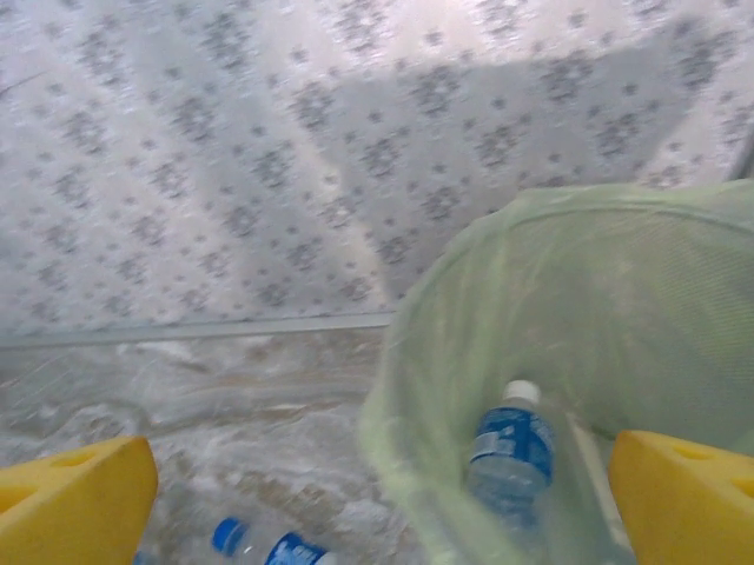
<question>With the camera turning rightward, would whatever is at the centre of the current view leave the shot earlier or later than the bin at (566, 294)?</question>
<answer>earlier</answer>
<question>Suppose the arm on whichever side of the frame is closer handles the bin at (566, 294). Is that the right-side arm?</question>
<answer>yes</answer>
<question>Using clock directions with 12 straight ahead, is the blue-labelled bottle at (509, 453) nearer 9 o'clock or 3 o'clock for someone behind the camera facing the same way?</question>
<answer>3 o'clock</answer>
<question>If something struck the blue-labelled bottle at (509, 453) on its right as seen in the photo, would the blue-labelled bottle at (509, 453) move toward the middle or the edge of the frame?</question>
<answer>the middle</answer>
